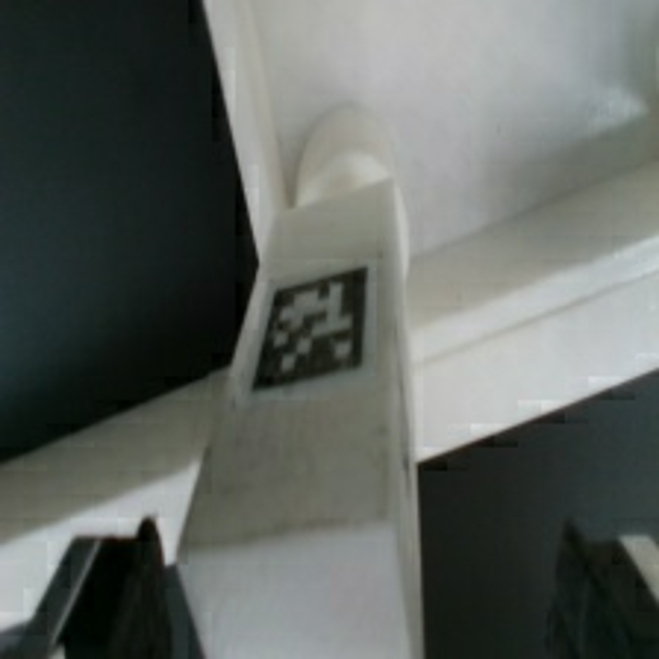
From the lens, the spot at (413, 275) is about 156 mm away.
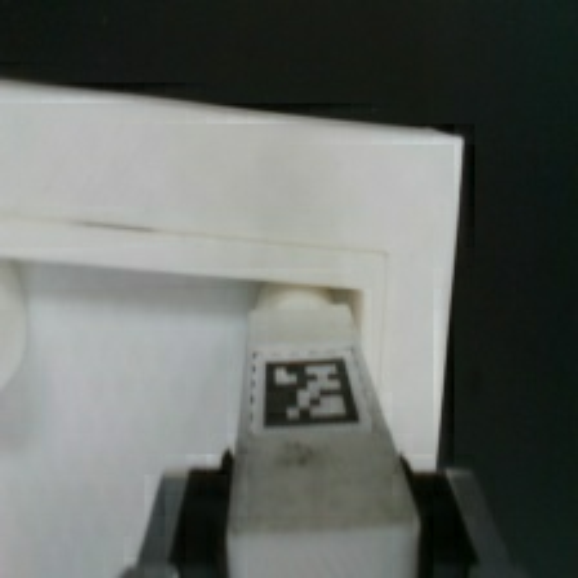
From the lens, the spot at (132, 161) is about 119 mm away.
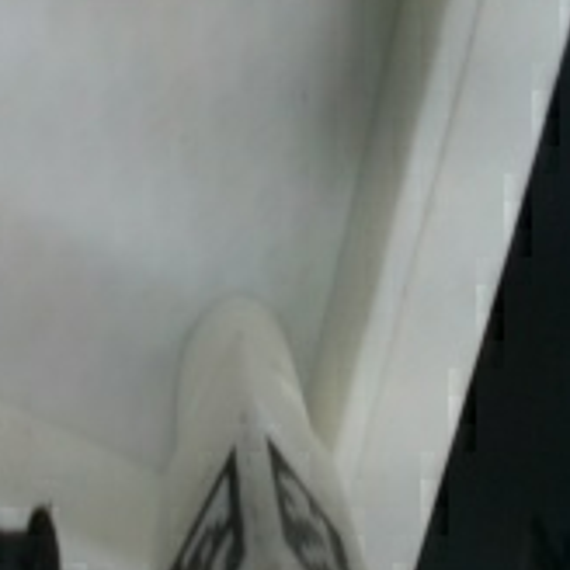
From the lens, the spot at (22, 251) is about 136 mm away.
